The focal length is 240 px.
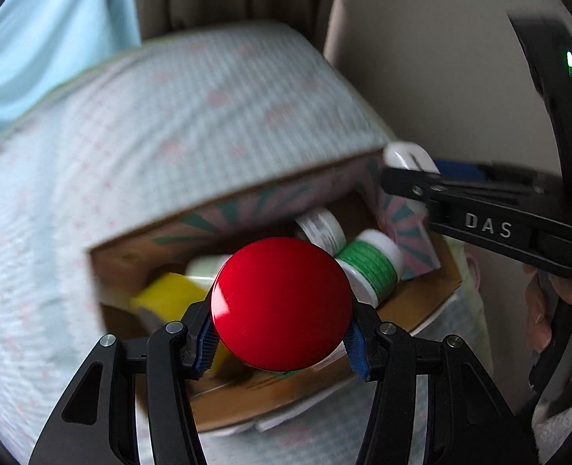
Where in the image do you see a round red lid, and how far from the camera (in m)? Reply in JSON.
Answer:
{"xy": [281, 304], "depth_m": 0.080}

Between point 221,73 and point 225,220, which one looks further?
point 221,73

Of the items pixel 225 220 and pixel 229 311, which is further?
pixel 225 220

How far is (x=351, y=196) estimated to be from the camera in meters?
0.298

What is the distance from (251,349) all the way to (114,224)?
0.926ft

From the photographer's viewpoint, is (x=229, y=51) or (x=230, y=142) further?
(x=229, y=51)

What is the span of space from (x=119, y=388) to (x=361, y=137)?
394mm

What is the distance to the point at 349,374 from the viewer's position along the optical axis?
0.151 metres

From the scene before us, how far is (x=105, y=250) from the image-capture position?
161mm

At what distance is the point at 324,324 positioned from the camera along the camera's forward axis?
0.078 meters

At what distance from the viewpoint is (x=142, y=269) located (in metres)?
0.220

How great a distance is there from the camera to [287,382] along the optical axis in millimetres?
167

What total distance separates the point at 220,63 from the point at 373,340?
0.491 m

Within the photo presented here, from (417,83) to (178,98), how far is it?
508 millimetres

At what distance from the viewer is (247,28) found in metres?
0.421

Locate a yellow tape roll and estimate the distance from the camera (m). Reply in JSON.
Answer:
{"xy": [169, 295], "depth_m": 0.165}

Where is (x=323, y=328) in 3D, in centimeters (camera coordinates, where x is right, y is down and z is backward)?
(1.3, 3.4, -7.8)

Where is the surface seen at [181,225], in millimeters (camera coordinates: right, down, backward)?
(-88, -6, -187)

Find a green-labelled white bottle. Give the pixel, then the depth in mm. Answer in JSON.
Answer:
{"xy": [372, 262], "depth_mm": 209}

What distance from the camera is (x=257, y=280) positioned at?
0.083m
